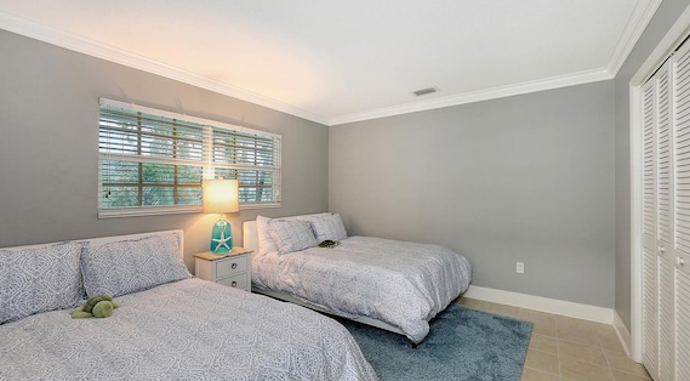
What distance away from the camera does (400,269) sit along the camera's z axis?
8.29 ft

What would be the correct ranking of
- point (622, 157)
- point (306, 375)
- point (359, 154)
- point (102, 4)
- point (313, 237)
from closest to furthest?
point (306, 375) → point (102, 4) → point (622, 157) → point (313, 237) → point (359, 154)

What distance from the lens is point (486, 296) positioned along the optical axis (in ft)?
11.3

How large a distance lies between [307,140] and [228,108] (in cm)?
127

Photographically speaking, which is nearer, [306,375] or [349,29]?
[306,375]

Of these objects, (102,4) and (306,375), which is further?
(102,4)

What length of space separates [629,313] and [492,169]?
5.78 ft

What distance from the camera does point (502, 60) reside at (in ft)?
8.57

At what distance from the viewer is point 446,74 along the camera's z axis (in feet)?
9.72

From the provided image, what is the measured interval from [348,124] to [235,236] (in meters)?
2.31

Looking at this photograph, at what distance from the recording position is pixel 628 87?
2245 millimetres

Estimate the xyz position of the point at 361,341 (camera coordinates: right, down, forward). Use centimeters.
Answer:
(15, 129, 257)

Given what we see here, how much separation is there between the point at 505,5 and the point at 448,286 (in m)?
2.34

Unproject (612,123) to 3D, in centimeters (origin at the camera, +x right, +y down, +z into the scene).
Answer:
(259, -65, 274)

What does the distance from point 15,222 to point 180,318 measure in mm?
1528

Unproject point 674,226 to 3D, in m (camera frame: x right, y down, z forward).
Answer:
(1.84, 0.20, 1.56)

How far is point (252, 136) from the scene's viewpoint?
3.71 metres

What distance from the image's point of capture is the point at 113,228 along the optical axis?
2.62 meters

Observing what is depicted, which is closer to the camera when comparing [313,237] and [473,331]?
[473,331]

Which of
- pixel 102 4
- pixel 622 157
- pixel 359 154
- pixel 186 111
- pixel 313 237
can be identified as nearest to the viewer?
pixel 102 4

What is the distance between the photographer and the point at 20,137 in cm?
222

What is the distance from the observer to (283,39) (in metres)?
2.37

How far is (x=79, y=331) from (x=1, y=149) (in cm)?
148
